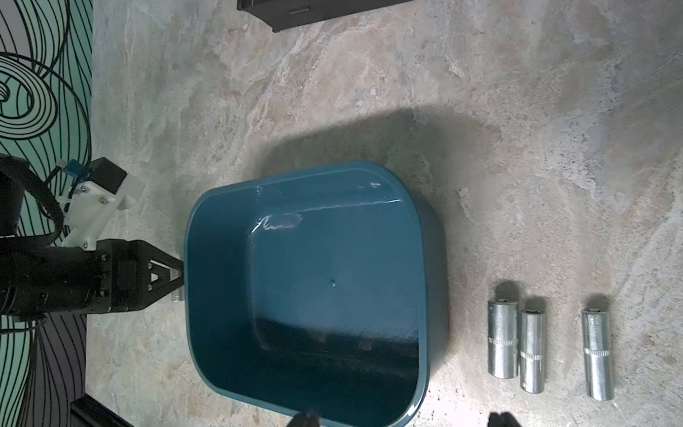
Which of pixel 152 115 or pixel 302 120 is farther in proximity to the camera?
pixel 152 115

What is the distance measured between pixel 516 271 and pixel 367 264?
116 millimetres

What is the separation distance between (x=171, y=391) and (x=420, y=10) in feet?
1.630

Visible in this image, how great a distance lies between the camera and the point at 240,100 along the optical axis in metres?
0.381

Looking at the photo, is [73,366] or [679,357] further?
[73,366]

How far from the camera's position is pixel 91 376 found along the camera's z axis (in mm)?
620

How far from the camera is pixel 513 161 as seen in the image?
215 mm

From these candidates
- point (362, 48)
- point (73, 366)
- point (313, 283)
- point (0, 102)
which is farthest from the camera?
point (73, 366)

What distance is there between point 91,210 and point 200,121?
13.5 centimetres

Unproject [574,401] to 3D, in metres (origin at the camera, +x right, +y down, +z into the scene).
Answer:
(0.146, 0.110, 0.188)

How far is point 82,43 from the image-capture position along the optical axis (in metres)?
0.666

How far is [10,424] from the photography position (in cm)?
61.8

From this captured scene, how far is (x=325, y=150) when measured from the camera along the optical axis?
0.313 m

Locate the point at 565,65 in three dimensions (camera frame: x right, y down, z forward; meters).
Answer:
(0.138, -0.085, 0.197)

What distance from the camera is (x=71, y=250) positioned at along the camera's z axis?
0.370 meters

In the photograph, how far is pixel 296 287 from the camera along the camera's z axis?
12.89 inches

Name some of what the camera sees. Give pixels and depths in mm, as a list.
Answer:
- teal-blue storage box [324,278]: 308 mm

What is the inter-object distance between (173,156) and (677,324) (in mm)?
498
